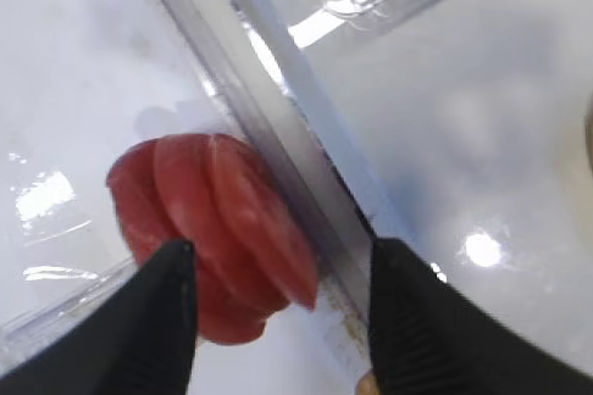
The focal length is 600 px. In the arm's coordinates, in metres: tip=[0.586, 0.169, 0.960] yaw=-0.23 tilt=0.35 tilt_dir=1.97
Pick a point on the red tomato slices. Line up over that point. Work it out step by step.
Red tomato slices: at (211, 227)
Spot straight below the gripper: (345, 185)
Gap right in the picture ≈ -0.041 m
Gap up in the picture ≈ -0.008 m
Picture right, in the arm's axes = (cos(yaw), sin(yaw)) = (cos(-0.23), sin(-0.23)) = (0.974, -0.228)
Picture up, in the arm's axes = (-sin(yaw), cos(yaw)) = (0.228, 0.974)
Move = gap right × picture right + gap up × picture up = -0.041 × (0.974, -0.228) + (-0.008) × (0.228, 0.974) = (-0.042, 0.002) m
New position = tip + move = (0.586, 0.169) + (-0.042, 0.002) = (0.544, 0.171) m
Distance to move = √((-0.042)² + 0.002²) = 0.042 m
Lined up before moving (within 0.02 m)? 0.042 ≥ 0.02, so no
